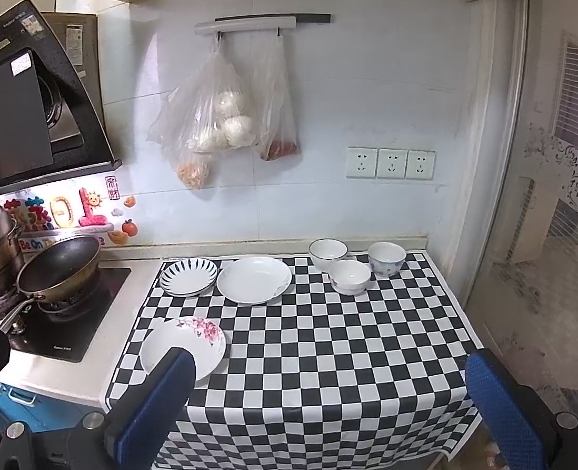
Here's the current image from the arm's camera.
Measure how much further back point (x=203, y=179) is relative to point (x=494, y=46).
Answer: About 27.7 centimetres.
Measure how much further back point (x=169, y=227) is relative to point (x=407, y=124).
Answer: About 15.9 centimetres.
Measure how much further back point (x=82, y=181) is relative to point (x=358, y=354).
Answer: About 21.3 centimetres.
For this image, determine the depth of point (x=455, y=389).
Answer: About 46.3 centimetres.
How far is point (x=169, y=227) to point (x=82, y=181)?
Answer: About 29.7 centimetres.
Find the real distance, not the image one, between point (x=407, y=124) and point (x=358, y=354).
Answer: About 52.6 centimetres.
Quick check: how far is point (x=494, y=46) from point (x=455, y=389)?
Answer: About 67.0 centimetres.
